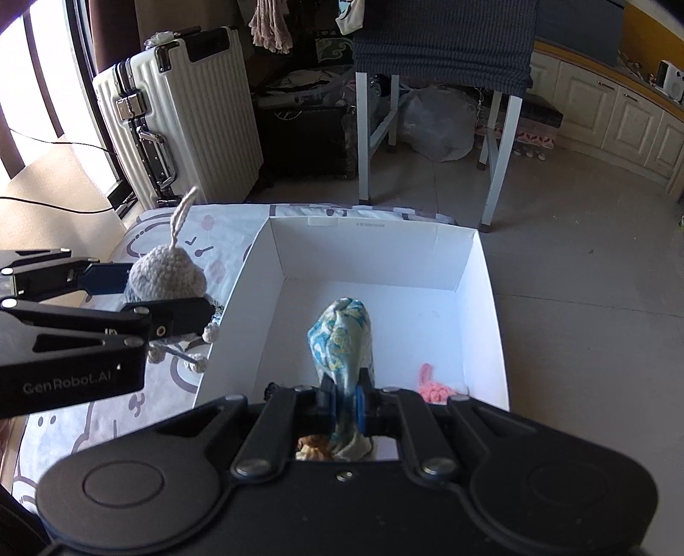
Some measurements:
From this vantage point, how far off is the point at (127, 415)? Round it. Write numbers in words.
Thirty-four centimetres.
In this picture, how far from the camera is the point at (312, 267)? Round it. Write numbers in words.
Forty-five centimetres.
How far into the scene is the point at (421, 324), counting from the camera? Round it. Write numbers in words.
Forty-two centimetres.
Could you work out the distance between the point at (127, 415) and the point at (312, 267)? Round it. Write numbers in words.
Thirty-four centimetres.
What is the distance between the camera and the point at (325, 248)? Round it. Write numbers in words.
Forty-two centimetres.
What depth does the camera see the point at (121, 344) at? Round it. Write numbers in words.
Eight centimetres.
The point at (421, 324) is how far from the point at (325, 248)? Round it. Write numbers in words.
Sixteen centimetres.
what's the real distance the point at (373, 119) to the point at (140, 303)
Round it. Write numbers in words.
Ninety-six centimetres.
